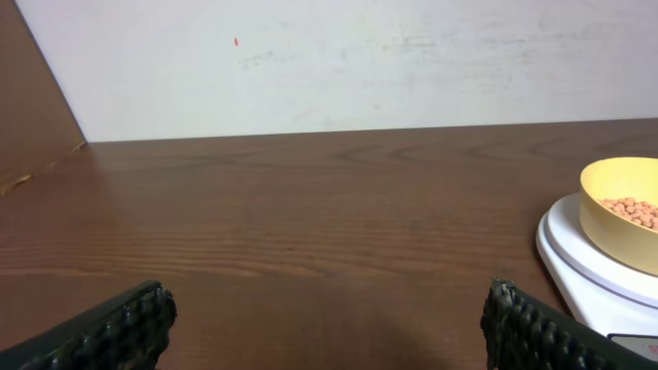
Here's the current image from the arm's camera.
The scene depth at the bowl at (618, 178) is 301 millimeters.
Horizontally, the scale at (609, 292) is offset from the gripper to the right.
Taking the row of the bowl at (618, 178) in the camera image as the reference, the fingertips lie below it.
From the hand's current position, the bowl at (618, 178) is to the right.
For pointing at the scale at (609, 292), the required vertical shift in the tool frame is down.
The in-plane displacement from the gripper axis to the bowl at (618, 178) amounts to 262 millimeters right and 54 millimeters down.
